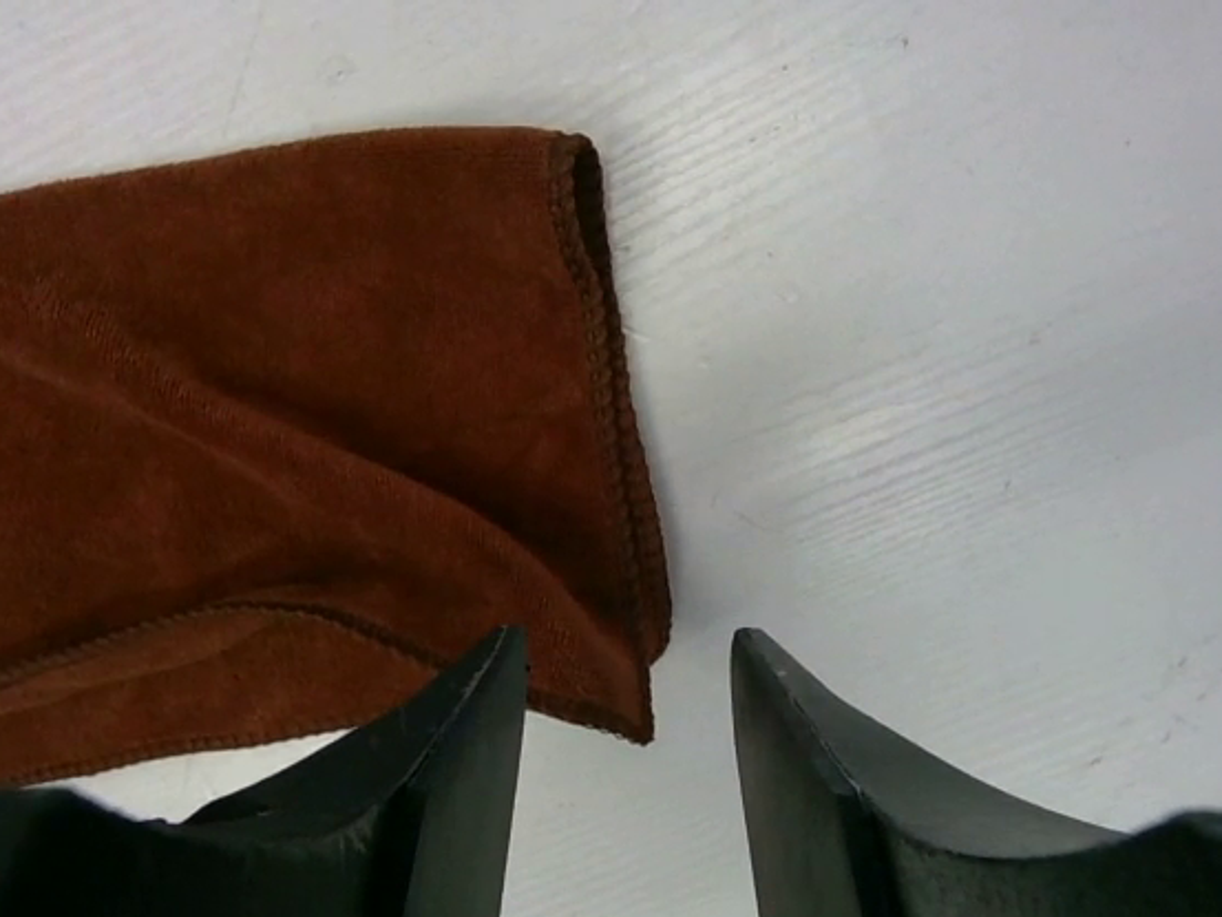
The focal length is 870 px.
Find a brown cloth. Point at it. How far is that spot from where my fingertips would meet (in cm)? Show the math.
Where the fingertips would meet: pixel (626, 648), depth ≈ 14.9 cm
Brown cloth: pixel (275, 425), depth ≈ 21.0 cm
Forward = object depth - fingertip depth = 21.0 - 14.9 = 6.1 cm
Right of the fingertips ≈ -8.6 cm
Down from the fingertips ≈ -4.7 cm
Distance = √(forward² + right² + down²) = √(6.1² + (-8.6)² + (-4.7)²) = 11.5 cm
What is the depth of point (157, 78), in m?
0.202
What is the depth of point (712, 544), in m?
0.219
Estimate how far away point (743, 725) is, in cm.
14.0
